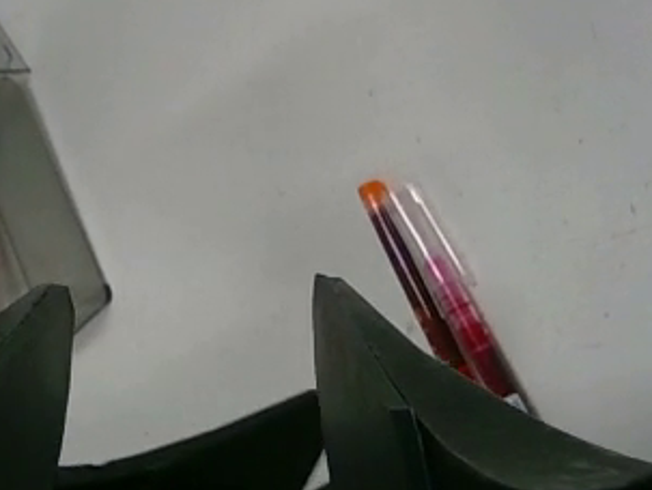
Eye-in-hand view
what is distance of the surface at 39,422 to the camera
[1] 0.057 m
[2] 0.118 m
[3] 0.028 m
2

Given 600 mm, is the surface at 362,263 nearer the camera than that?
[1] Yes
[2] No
1

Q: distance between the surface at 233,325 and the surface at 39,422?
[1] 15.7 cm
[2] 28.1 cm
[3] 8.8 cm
2

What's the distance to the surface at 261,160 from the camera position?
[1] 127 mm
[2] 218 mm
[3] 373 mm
3

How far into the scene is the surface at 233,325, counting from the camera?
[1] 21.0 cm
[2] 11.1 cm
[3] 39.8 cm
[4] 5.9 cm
3

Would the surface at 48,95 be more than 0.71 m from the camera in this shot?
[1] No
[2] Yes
1

